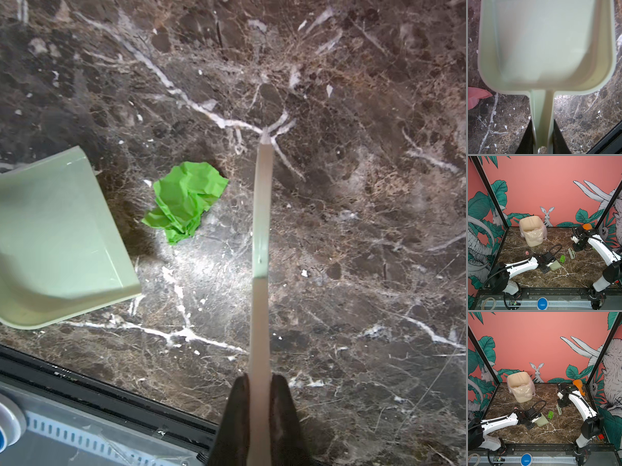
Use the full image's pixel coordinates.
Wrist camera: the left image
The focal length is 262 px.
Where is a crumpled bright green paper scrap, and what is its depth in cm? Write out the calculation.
Position in the image: (185, 201)
Endpoints: (159, 229), (205, 162)
Apparent span = √((205 − 159)² + (229 − 162)²) = 81 px
True span ≈ 7.5 cm
Distance from the camera = focal length × true span / apparent span = 262 × 7.5 / 81 = 24.3 cm
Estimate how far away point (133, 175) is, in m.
0.255
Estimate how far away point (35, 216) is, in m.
0.236
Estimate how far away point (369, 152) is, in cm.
23.1
